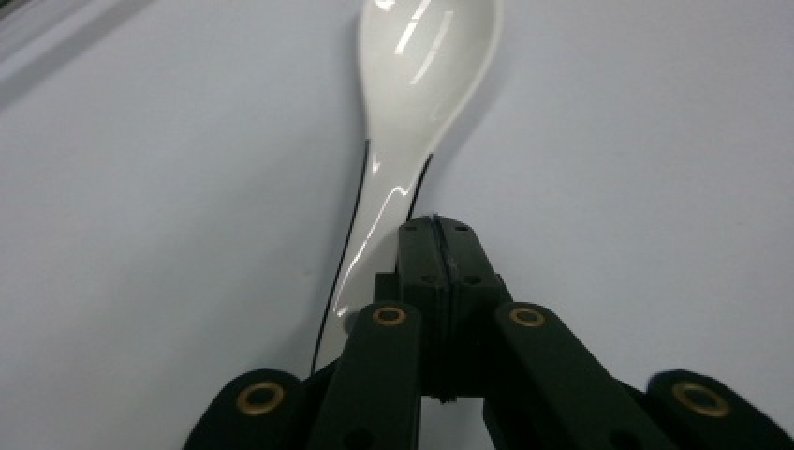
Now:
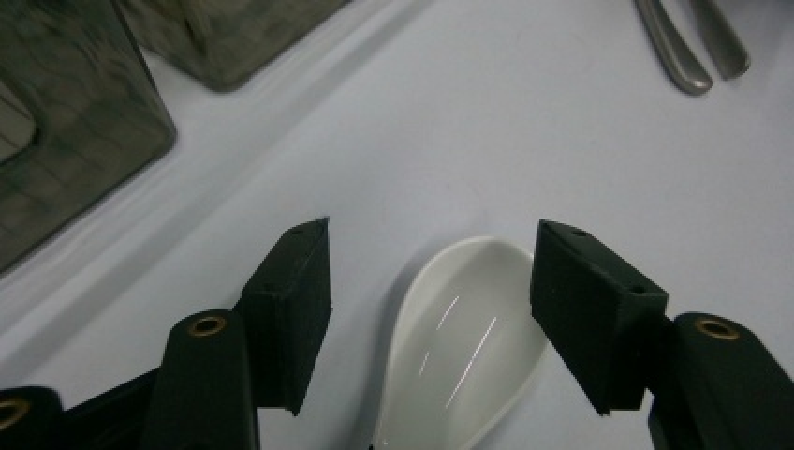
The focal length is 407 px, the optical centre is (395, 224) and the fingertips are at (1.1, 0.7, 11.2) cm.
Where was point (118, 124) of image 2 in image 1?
out of view
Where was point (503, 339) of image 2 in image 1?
[464, 29]
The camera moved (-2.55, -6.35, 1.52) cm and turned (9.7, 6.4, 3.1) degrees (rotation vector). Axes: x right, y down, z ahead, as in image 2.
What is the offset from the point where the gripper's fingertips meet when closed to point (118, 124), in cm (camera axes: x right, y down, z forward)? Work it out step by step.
In image 1: out of view, so can't triangulate
Estimated depth ≈ 12.6 cm
Right of the camera = (x − centre x) × depth / focal length = (118 − 395) × 12.6 / 407 = -8.6 cm
Down from the camera = (y − centre y) × depth / focal length = (124 − 224) × 12.6 / 407 = -3.1 cm
Offset = (right, down, depth) − fingertips = (-8.6, -3.1, 12.6) − (1.1, 0.7, 11.2) = (-9.7, -3.8, 1.4) cm
Would closing now pinch that exact spot? no
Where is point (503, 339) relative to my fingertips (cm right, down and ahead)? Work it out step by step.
In image 1: (464, 29)
Lens distortion: small
With the camera's turn undone = (464, 29) rotated by (-9.7, -6.4, -3.1) degrees = (407, 108)
Disparity in y = 108 − 339 = -231 px
Pixels from centre = 108 − 224 = -116 px
Depth = (focal length × move down − pixels from centre × move ahead) / disparity = (407 × (-6.35) − (-116) × 1.52) / (-231) = (-2584.45 − (-176.32)) / (-231) = -2408.13 / (-231) = 10.4 cm
Right of the camera = (x − centre x) × depth / focal length = (503 − 395) × 10.4 / 407 = 2.8 cm
Down from the camera = (y − centre y) × depth / focal length = (339 − 224) × 10.4 / 407 = 2.9 cm
Offset = (right, down, depth) − fingertips = (2.8, 2.9, 10.4) − (1.1, 0.7, 11.2) = (1.7, 2.2, -0.8) cm
Would closing now pinch that exact spot? no
